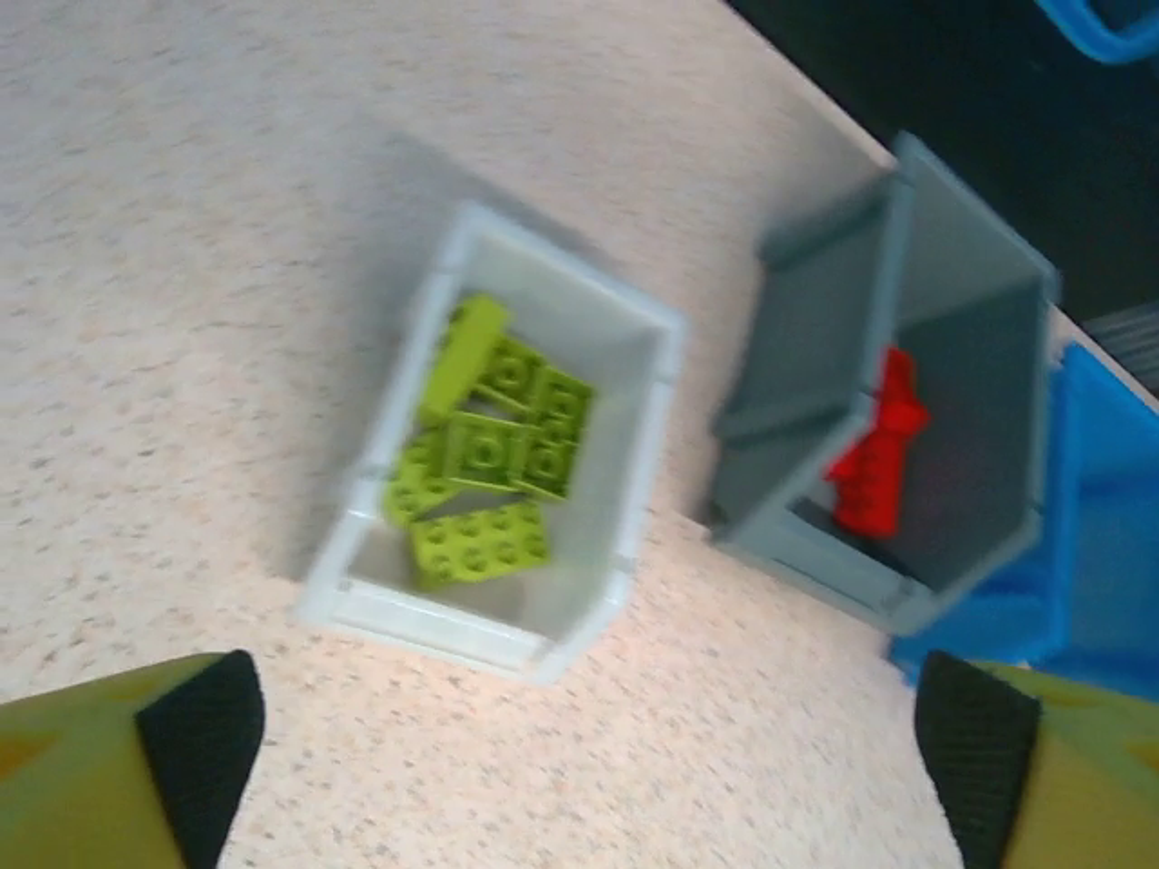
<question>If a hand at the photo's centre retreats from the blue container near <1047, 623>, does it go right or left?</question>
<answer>left</answer>
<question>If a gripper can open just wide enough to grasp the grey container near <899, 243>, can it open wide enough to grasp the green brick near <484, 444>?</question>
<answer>yes</answer>
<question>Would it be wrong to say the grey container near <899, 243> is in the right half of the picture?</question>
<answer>no</answer>
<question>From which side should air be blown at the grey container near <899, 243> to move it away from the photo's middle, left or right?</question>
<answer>left</answer>
